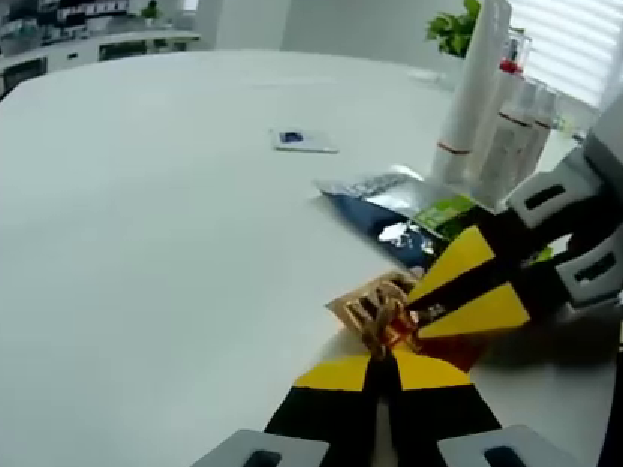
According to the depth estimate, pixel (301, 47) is 329 centimetres from the camera.
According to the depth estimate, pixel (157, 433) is 9 centimetres from the camera.
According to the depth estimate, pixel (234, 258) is 17 centimetres from the camera.
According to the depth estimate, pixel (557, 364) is 12 centimetres from the camera.
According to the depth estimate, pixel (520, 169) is 24 centimetres from the camera.
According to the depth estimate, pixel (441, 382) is 8 centimetres from the camera.
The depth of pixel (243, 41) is 239 centimetres.
